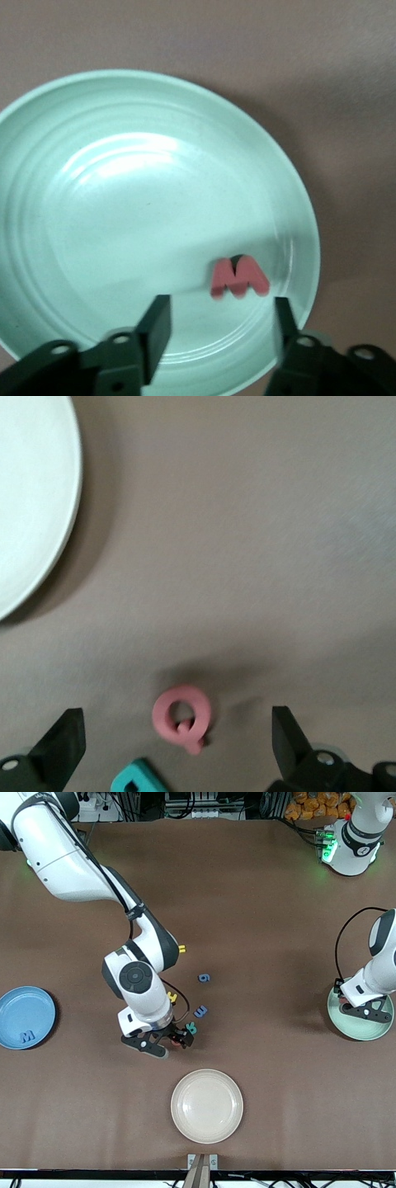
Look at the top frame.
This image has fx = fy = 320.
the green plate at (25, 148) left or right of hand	left
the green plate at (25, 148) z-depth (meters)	0.17
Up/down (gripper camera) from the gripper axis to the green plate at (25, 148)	up
